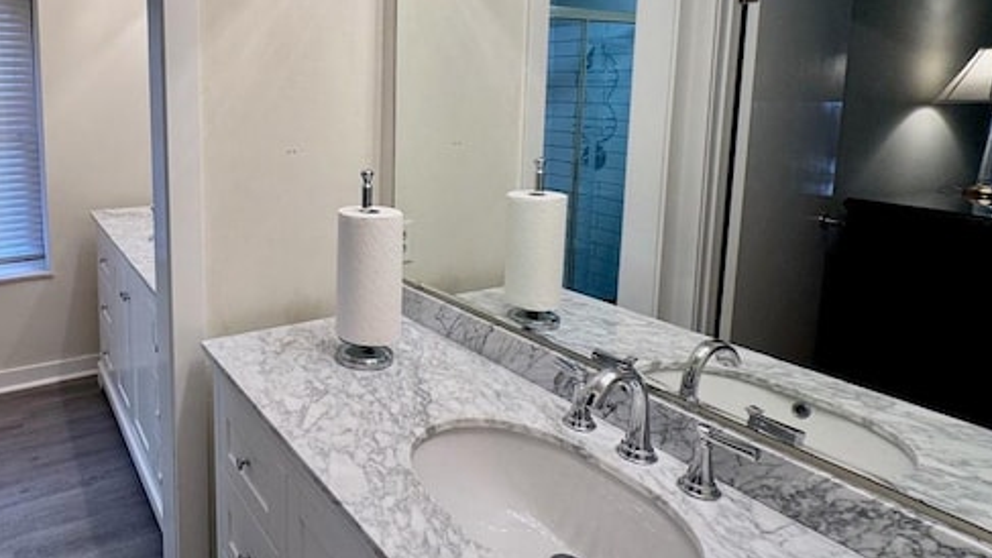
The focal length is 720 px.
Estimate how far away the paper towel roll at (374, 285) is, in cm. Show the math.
Opposite edges: (372, 206), (368, 347)
Physical span ≈ 30.3 cm
Span in the image = sqrt((372 - 368)^2 + (347 - 206)^2) = 141 px
Distance from the camera = focal length * physical span / span in the image = 720 * 30.3 / 141 = 154.7 cm
